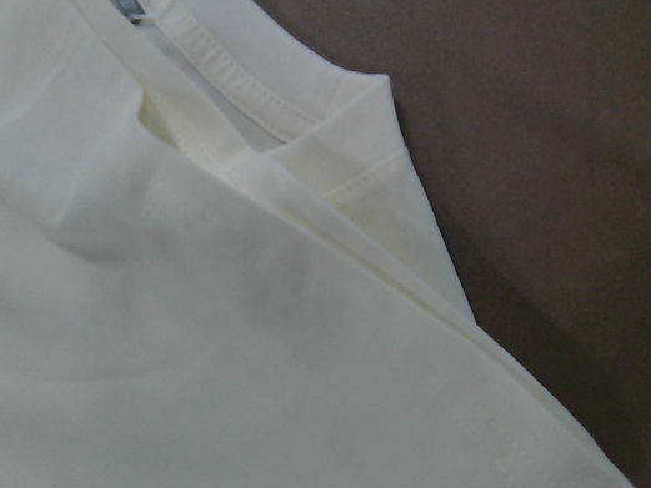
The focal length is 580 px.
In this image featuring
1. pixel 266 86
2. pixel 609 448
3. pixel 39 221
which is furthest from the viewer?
pixel 39 221

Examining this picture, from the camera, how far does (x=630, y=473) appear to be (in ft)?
0.520

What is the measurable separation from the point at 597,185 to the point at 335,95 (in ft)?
0.261

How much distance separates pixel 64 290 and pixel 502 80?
0.163 m

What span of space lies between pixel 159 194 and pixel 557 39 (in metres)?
0.131

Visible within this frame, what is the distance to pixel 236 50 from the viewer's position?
0.190m

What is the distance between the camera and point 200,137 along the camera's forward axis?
0.192 meters

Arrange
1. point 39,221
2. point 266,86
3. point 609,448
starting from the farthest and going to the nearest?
point 39,221 → point 266,86 → point 609,448

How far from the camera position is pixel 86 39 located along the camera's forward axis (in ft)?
0.670

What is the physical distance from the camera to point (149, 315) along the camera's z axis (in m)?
0.194

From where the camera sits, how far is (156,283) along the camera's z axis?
7.64 inches

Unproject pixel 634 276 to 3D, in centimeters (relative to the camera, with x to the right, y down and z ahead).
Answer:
(8.3, 0.9, 16.0)

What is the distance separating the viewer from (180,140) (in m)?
0.194

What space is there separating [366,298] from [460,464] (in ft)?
0.181

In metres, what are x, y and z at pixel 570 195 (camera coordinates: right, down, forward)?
(0.068, -0.014, 0.165)

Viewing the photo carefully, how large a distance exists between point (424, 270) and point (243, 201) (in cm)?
6.1

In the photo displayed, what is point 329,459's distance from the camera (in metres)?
0.176

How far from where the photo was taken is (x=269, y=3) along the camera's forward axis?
0.623 ft

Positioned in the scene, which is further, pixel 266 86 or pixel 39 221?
pixel 39 221

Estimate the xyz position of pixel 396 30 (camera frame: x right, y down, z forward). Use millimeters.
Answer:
(21, -65, 179)

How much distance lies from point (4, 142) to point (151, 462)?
0.429 feet

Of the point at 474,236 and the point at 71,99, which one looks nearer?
the point at 474,236

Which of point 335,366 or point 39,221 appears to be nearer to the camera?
point 335,366
